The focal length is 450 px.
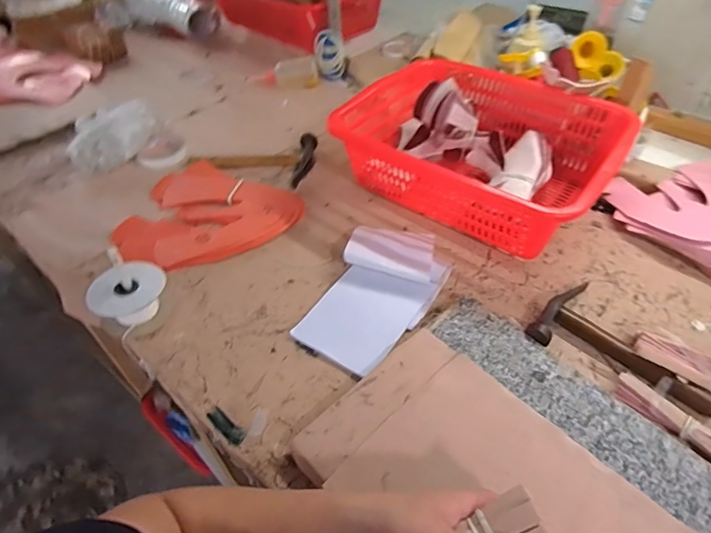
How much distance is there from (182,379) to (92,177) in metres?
0.49

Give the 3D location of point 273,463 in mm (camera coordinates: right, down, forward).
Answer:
(-87, 211, 494)

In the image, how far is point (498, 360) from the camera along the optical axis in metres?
0.54

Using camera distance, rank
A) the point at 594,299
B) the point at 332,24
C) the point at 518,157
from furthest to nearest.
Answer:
1. the point at 332,24
2. the point at 518,157
3. the point at 594,299

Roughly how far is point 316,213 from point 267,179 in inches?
5.65

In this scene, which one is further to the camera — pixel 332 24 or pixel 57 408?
pixel 57 408

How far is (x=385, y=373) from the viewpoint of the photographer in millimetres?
538

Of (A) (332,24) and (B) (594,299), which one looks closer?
(B) (594,299)

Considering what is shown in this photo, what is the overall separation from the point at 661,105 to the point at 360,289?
2.402 ft

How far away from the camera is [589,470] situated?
44.8cm

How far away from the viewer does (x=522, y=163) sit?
0.72 meters

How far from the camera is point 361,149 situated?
736 millimetres

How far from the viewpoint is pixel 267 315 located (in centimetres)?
63.0

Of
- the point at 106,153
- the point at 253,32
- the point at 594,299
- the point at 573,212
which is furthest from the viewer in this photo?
the point at 253,32

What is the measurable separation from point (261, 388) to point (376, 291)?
7.55 inches

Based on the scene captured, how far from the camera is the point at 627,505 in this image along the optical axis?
425mm

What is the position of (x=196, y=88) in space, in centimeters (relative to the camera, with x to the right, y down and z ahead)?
(-35.7, -40.2, 105.3)

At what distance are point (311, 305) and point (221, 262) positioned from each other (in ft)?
0.53

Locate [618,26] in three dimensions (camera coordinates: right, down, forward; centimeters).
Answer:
(52.0, -47.5, 86.3)

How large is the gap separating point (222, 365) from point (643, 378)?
1.694 feet

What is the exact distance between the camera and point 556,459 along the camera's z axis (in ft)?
1.49

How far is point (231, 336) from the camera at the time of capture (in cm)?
60.7

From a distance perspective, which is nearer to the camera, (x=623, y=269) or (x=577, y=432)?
(x=577, y=432)
